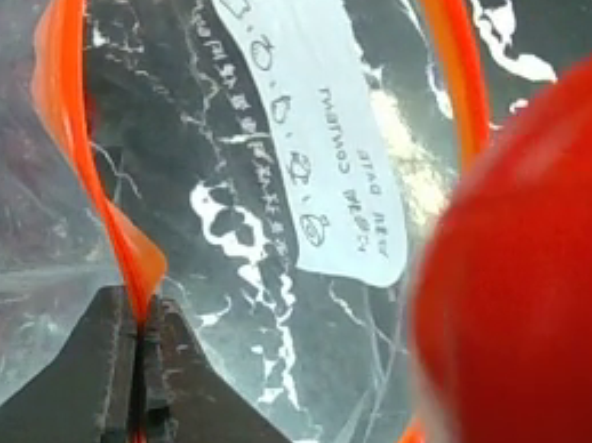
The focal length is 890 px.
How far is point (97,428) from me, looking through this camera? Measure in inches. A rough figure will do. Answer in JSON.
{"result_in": 3}
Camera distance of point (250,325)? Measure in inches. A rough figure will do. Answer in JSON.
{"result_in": 15}
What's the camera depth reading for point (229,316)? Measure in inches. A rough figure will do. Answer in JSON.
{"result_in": 15}
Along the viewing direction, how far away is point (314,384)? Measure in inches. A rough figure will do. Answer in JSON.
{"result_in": 16}
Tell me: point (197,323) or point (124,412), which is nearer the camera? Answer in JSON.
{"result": "point (124,412)"}
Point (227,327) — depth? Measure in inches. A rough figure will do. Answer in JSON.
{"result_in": 15}
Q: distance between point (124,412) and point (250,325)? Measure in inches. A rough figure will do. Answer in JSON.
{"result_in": 12}
